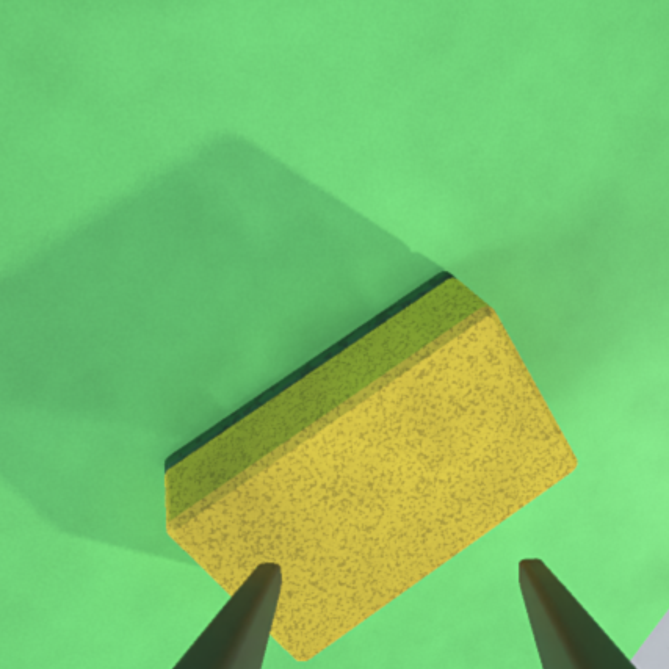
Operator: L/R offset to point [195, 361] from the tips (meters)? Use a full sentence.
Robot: Centering the tool tip on point [195, 361] calls for a sideways translation of 0.058 m left.
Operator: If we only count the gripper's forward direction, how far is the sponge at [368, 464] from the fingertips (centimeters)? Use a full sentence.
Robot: In the gripper's forward direction, the gap from the tips to the sponge at [368, 464] measures 3.5 cm.
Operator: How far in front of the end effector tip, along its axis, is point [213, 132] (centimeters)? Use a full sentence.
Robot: The gripper's remaining advance to be level with point [213, 132] is 3.4 cm.
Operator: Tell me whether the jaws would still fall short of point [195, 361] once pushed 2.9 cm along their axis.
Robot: yes
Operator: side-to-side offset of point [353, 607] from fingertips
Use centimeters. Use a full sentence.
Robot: To be in line with point [353, 607], the fingertips should slide 1.3 cm left.
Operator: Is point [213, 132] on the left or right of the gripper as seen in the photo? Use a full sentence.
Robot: Point [213, 132] is positioned to the gripper's left.
